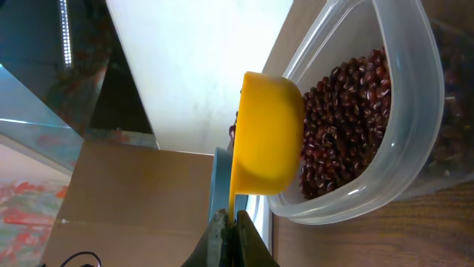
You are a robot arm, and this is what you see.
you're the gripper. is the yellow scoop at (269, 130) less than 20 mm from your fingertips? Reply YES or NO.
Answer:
NO
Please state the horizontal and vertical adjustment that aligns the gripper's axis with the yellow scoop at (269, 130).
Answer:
right 15 mm, up 29 mm
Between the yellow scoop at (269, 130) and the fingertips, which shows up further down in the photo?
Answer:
the fingertips
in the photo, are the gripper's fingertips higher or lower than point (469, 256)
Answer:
higher
